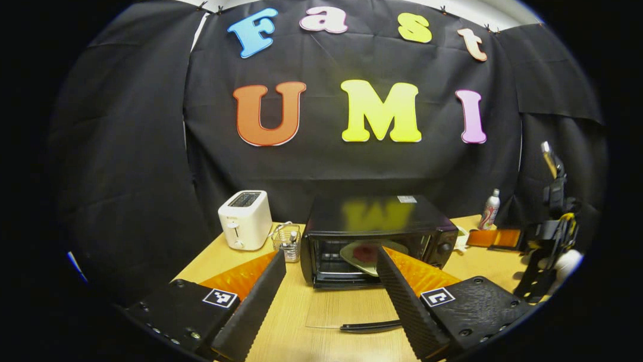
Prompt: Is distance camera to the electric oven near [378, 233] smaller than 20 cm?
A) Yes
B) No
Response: B

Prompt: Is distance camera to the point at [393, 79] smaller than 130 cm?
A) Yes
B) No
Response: A

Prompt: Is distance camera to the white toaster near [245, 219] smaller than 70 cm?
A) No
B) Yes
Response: B

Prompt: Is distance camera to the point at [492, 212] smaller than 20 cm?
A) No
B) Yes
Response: A

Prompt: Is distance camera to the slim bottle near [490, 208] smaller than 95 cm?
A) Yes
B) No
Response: A

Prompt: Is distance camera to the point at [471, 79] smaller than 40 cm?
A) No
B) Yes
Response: A

